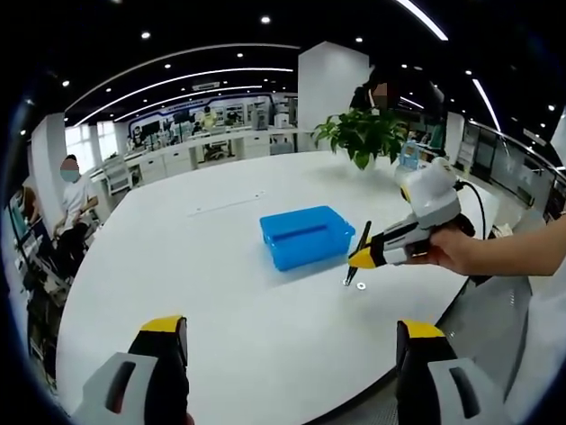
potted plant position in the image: <360, 134>
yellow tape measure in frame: False
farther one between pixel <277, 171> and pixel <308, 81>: pixel <308, 81>
